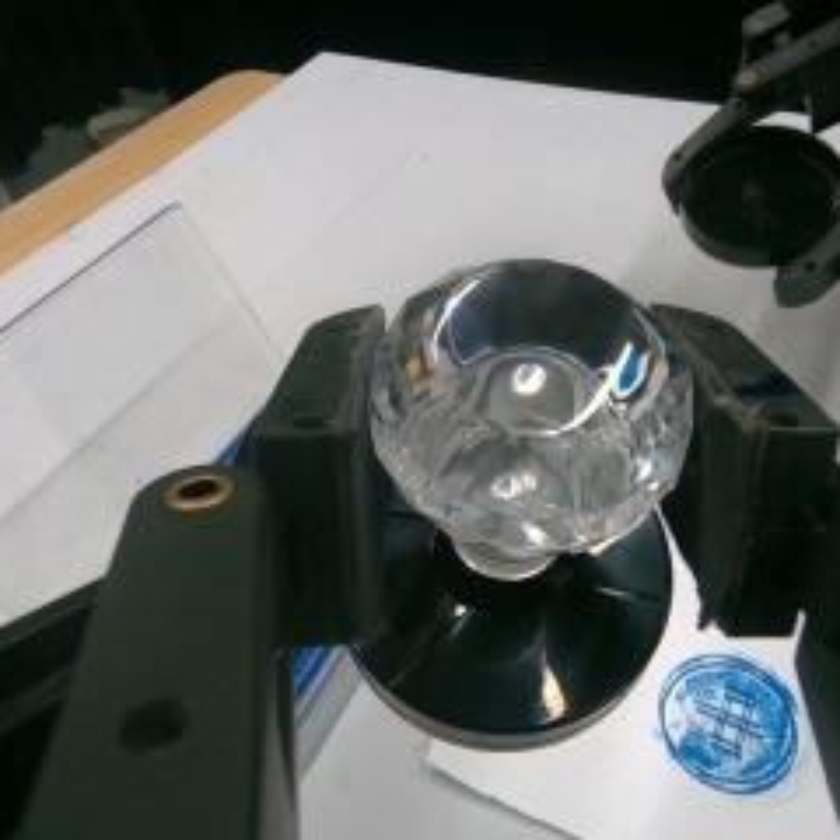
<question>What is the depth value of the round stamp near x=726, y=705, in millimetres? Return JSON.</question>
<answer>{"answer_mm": 230}</answer>
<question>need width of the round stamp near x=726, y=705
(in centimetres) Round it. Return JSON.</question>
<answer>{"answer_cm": 4}</answer>
